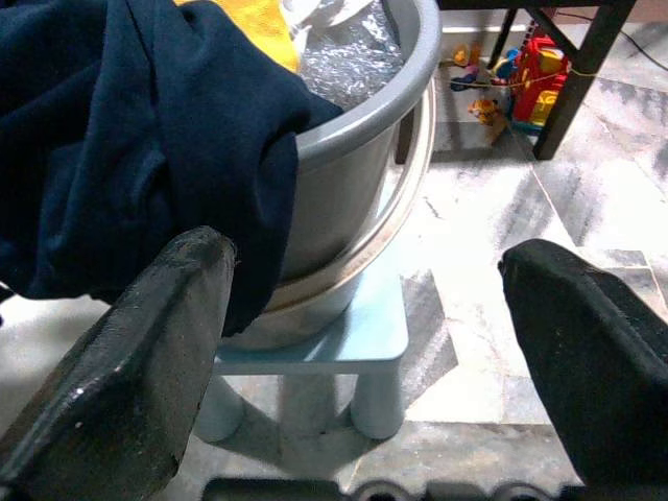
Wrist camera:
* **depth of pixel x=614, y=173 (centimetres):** 100.9
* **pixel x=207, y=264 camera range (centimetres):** 8.3
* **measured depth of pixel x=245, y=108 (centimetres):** 17.5
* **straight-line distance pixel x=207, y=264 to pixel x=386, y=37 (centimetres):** 30.0
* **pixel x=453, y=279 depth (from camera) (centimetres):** 84.3
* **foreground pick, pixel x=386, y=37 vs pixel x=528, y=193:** pixel x=386, y=37
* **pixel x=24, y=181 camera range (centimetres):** 16.9
